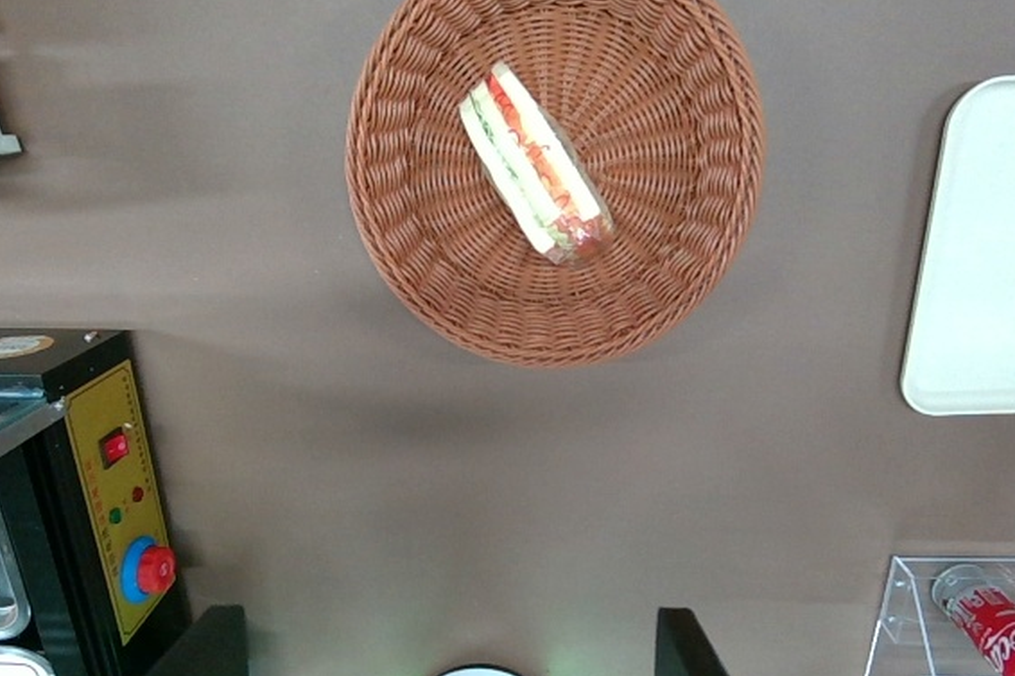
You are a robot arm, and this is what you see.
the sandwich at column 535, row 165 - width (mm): 54
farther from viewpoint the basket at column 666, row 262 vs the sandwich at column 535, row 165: basket
